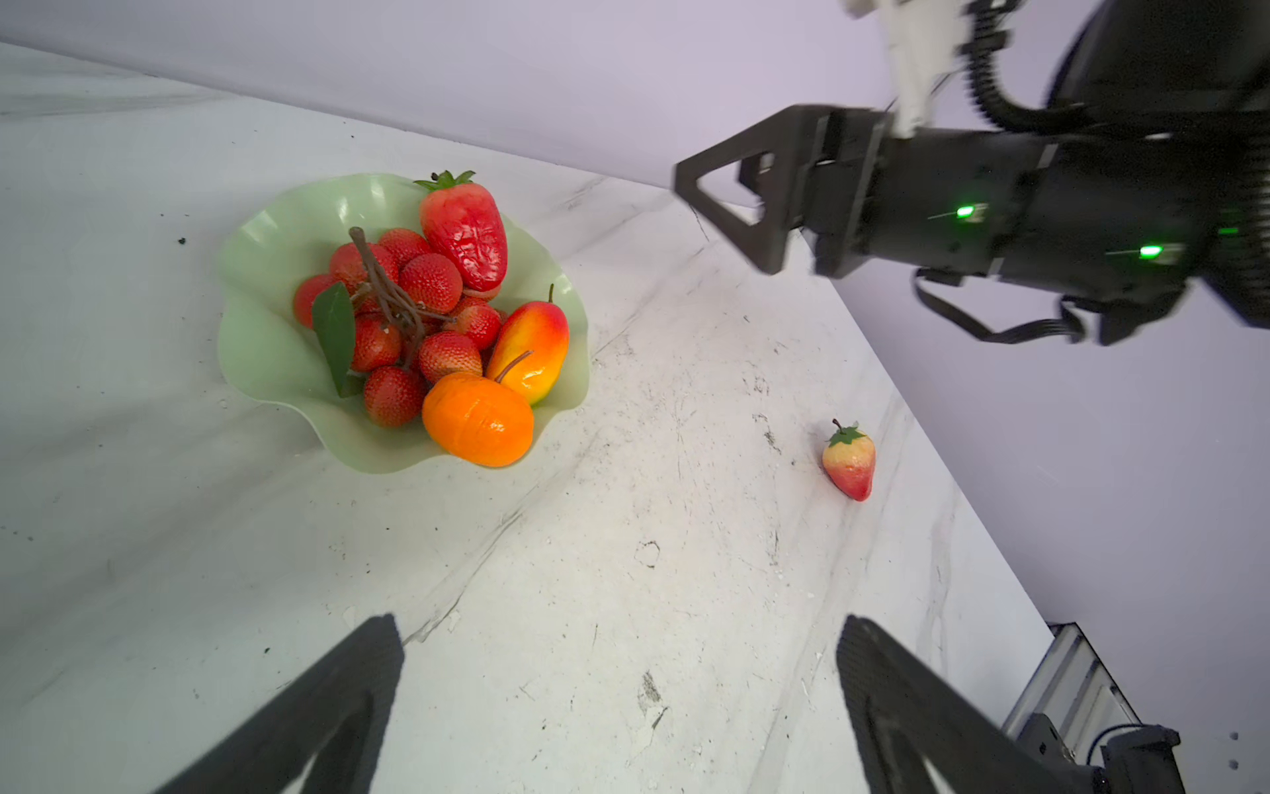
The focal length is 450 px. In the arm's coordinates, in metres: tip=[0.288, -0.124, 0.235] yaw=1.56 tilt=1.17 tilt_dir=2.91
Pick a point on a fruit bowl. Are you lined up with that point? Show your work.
Fruit bowl: pixel (265, 275)
Going straight down, the gripper lands at: (441, 718)
Error right in the image ≈ -0.158 m
Error up in the image ≈ 0.202 m
Image right, in the arm's axes = (cos(yaw), sin(yaw)) = (cos(1.56), sin(1.56)) = (0.011, 1.000)
Image up, in the arm's axes = (-sin(yaw), cos(yaw)) = (-1.000, 0.011)
Move = error right * image right + error up * image up = -0.158 * (0.011, 1.000) + 0.202 * (-1.000, 0.011) = (-0.204, -0.156) m
Goal = tip + move = (0.288, -0.124) + (-0.204, -0.156) = (0.084, -0.280) m
Length of the move = sqrt((-0.204)^2 + (-0.156)^2) = 0.257 m
Lined up (within 0.02 m)? 0.257 >= 0.02, so no
